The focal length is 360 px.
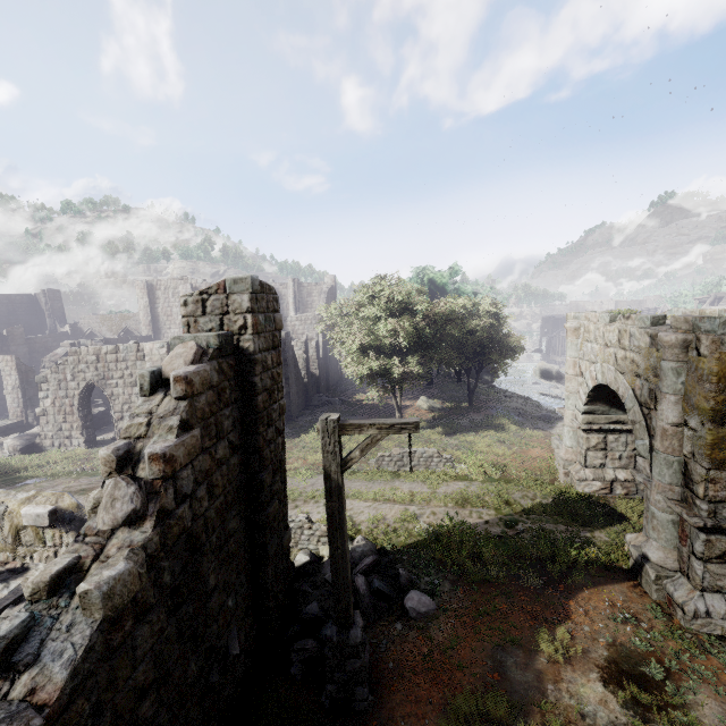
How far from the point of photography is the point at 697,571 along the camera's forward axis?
7.02 metres

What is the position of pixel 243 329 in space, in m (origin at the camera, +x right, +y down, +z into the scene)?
(-2.09, -0.58, 6.32)

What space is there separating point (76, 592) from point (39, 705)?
32.4 inches

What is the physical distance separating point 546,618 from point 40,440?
2639 centimetres

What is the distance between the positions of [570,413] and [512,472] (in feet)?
10.7

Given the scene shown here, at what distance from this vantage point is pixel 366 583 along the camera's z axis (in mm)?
8258

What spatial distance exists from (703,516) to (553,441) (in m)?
10.9

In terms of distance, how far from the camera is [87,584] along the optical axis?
10.8 ft

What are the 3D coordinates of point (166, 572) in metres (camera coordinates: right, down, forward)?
(-2.29, 2.44, 4.23)

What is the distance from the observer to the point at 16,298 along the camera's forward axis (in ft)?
142

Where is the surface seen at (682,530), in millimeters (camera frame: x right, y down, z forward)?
(6512, 3412, 7402)

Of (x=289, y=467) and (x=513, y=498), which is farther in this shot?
(x=289, y=467)

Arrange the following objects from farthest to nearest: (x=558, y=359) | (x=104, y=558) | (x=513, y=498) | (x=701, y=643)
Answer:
(x=558, y=359)
(x=513, y=498)
(x=701, y=643)
(x=104, y=558)

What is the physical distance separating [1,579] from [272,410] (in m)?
6.62

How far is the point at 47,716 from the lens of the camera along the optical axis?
2.78m

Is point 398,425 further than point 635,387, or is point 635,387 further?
point 635,387

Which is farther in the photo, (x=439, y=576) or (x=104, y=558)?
(x=439, y=576)

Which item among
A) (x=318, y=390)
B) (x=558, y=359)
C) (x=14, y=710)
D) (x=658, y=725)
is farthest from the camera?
(x=558, y=359)

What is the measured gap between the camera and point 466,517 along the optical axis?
11070 millimetres

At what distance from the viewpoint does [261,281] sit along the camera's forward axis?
21.9 feet

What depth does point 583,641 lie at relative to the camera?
6.75 m

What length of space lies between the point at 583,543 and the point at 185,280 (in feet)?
136

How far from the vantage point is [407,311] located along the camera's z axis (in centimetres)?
2033
